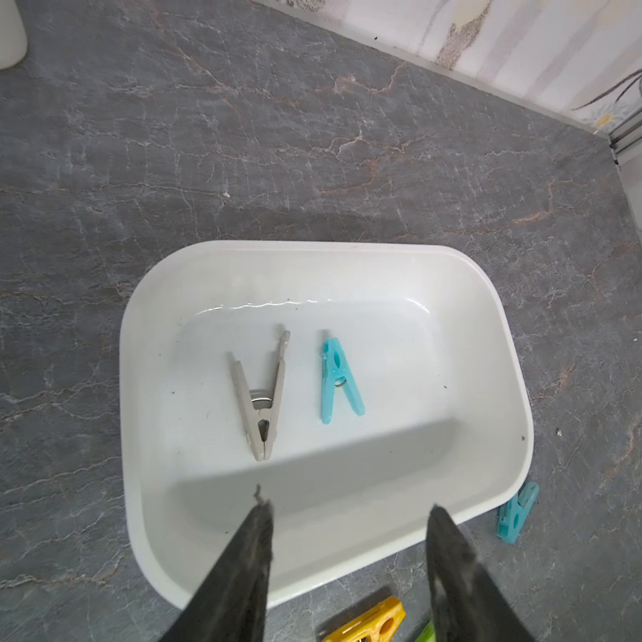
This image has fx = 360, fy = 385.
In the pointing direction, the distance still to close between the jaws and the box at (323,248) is 5.7 in.
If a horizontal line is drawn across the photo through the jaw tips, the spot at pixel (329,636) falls below it.
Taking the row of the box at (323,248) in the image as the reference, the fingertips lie below it.
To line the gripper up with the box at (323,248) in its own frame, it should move 0.5 in to the left and 1.0 in up.
